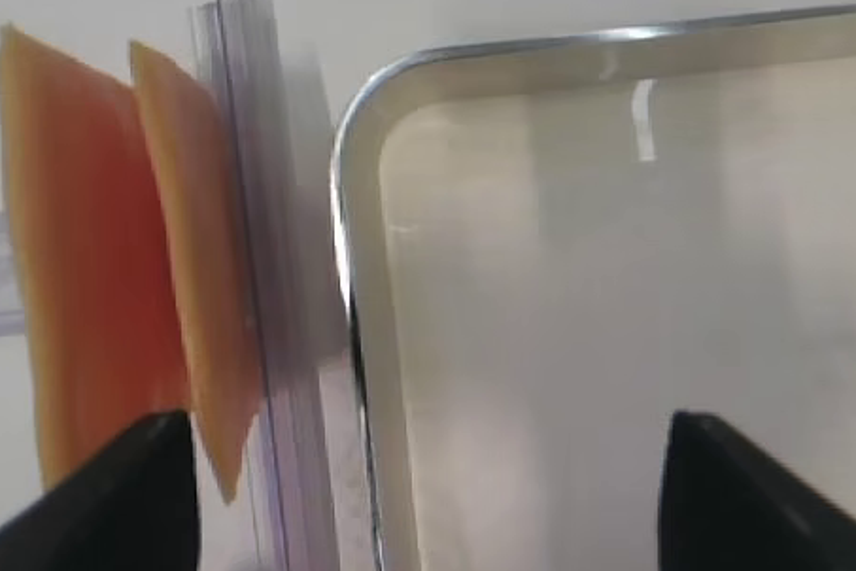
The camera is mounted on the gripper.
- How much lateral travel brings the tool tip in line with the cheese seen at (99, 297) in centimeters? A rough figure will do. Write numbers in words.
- Left: six centimetres.
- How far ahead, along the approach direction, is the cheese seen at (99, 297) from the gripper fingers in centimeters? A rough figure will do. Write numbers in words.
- Six centimetres.
